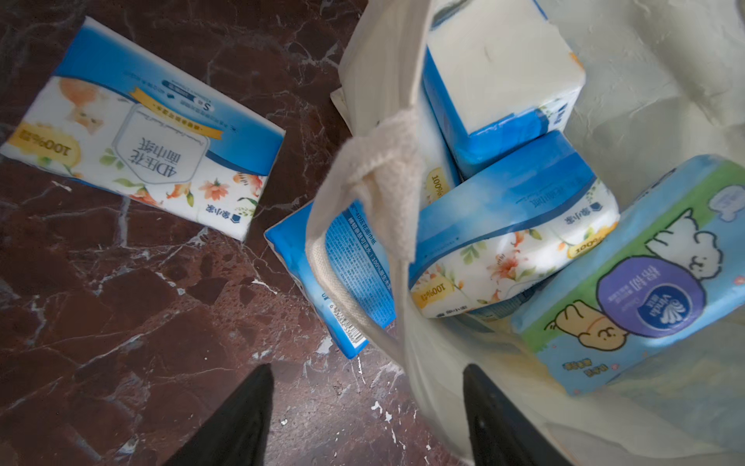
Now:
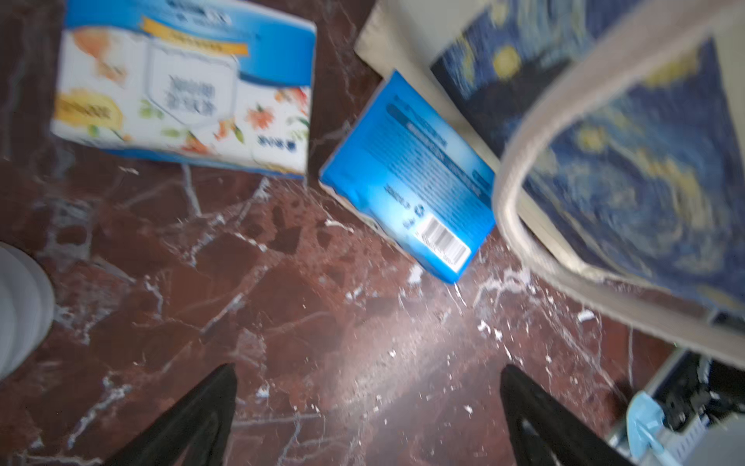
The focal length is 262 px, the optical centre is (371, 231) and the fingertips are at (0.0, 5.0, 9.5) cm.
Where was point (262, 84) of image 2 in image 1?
[226, 165]
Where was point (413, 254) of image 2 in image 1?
[327, 326]
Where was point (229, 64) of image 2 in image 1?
[201, 142]
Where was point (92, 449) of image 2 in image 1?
out of view
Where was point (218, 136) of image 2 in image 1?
[169, 195]
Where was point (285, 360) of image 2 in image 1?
[166, 414]
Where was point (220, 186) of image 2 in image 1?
[157, 224]
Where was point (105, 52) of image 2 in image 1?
[87, 103]
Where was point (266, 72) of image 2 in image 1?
[232, 158]
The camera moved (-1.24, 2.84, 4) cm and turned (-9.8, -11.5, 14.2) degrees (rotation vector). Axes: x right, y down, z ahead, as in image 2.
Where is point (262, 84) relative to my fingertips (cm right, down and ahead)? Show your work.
Same point in image 1: (226, 165)
Lens distortion: small
With the camera's turn undone = (226, 165) rotated by (9.8, 11.5, -14.2) degrees = (267, 154)
Shift in y = 154 − 84 = 70 px
Pixels from centre = 154 − 231 = -77 px
Depth = (focal length × move down − pixels from centre × move ahead) / shift = (262 × 2.84 − (-77) × 4) / 70 = (744.08 − (-308)) / 70 = 1052.08 / 70 = 15.0 cm
Right of the camera ≈ -6.2 cm
Down from the camera ≈ -8.0 cm
From the fingertips = (right, down, depth) − fingertips = (-6.2, -8.0, 15.0) − (0.0, 5.0, 9.5) = (-6.2, -13.0, 5.5) cm
If I closed now, would that point be between the fingertips? no
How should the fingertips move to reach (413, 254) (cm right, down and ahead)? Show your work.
Same point in image 1: (327, 326)
Lens distortion: small, but non-square pixels can throw off triangulation
Depth ≈ 20.1 cm
Right of the camera ≈ 3.3 cm
Down from the camera ≈ 1.6 cm
From the fingertips = (right, down, depth) − fingertips = (3.3, 1.6, 20.1) − (0.0, 5.0, 9.5) = (3.3, -3.4, 10.6) cm
If I closed now, would that point be between the fingertips? no
